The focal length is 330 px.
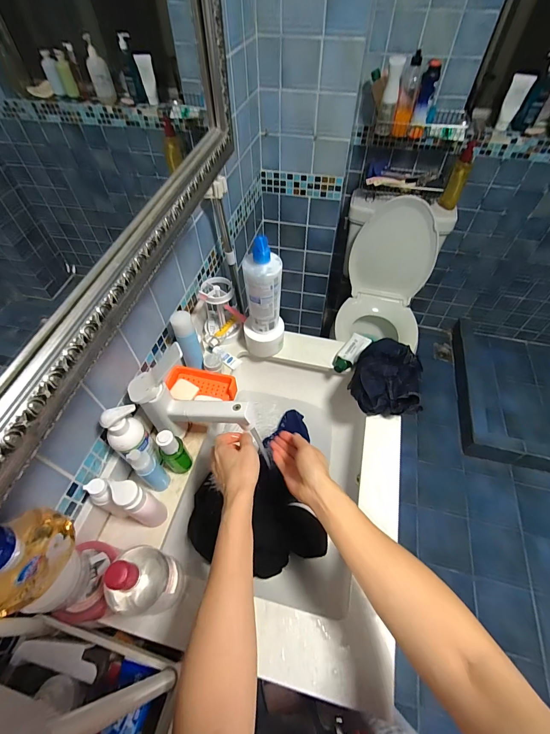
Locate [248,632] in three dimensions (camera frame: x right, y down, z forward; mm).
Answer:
(-27, 270, 331)

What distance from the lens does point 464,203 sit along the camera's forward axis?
1374 millimetres

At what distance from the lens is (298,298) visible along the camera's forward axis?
4.594 ft

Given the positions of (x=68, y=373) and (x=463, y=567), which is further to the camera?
(x=463, y=567)

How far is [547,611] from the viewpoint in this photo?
1136mm

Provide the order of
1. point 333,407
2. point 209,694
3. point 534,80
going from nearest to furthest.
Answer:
point 209,694, point 333,407, point 534,80

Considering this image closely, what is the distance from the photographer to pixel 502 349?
1781 mm

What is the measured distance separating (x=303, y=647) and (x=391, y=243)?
1336mm

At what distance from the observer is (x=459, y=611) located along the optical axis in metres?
0.305

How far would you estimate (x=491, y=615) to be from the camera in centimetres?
114.8

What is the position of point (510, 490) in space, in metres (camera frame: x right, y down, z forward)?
(0.992, 0.518, 1.368)

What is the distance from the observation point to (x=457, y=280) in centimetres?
162.7

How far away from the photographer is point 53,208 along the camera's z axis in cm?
183.2

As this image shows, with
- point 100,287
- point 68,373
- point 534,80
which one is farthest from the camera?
point 534,80

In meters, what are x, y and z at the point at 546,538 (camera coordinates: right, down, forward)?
(1.058, 0.669, 1.267)

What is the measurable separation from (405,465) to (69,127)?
2.121 m

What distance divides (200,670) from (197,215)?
2.316 ft

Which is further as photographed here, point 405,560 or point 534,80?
point 534,80

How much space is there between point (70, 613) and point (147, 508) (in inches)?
5.55

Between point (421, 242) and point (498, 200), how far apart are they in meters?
0.369

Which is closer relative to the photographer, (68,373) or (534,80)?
(68,373)

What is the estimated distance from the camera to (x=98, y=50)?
1.280 meters

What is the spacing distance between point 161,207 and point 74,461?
14.49 inches
